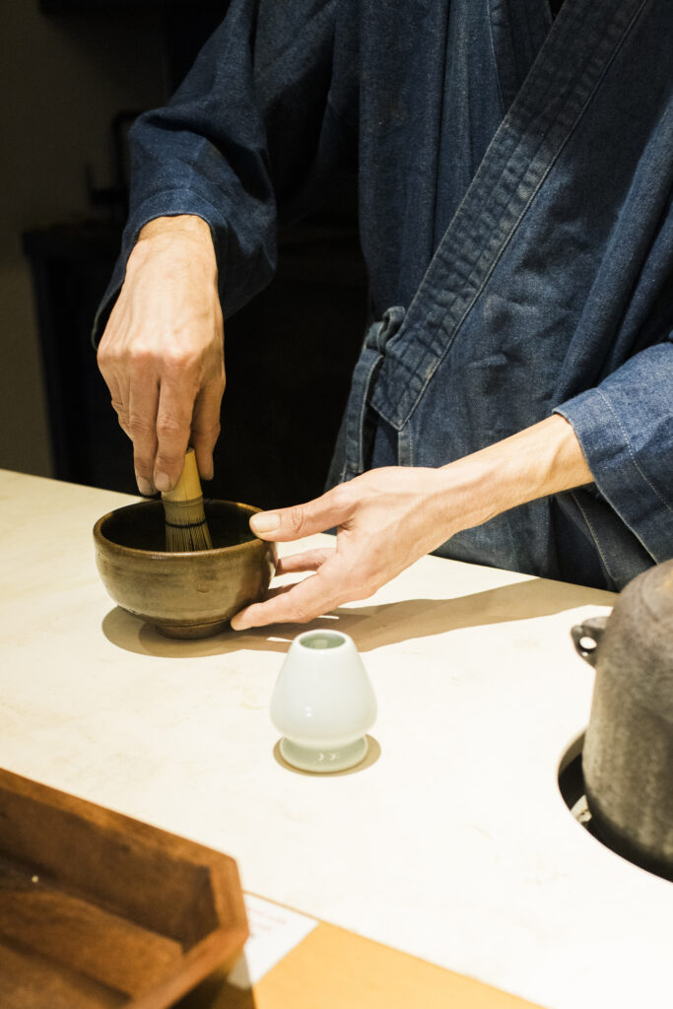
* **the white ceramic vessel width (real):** 60 millimeters
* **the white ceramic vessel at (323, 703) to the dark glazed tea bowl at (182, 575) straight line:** 166 millimeters
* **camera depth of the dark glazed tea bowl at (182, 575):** 994 millimeters
